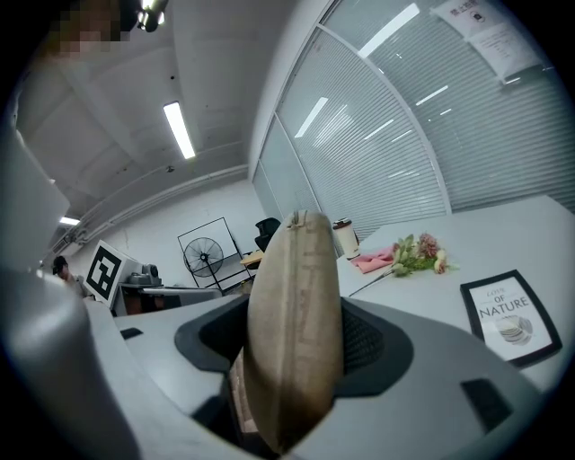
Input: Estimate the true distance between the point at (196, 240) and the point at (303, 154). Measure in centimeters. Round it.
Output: I get 262 centimeters.
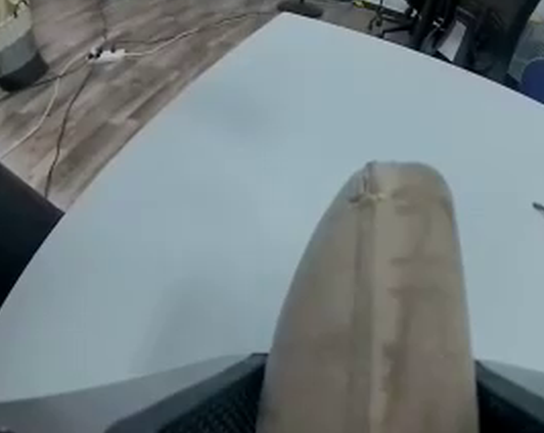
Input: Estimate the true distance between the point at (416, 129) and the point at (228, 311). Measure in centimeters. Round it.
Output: I get 21 centimeters.
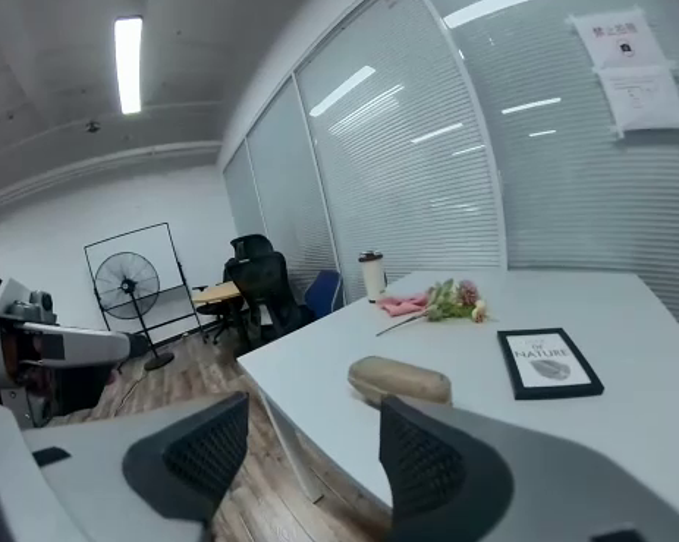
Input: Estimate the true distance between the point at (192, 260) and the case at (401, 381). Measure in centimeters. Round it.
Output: I get 338 centimeters.
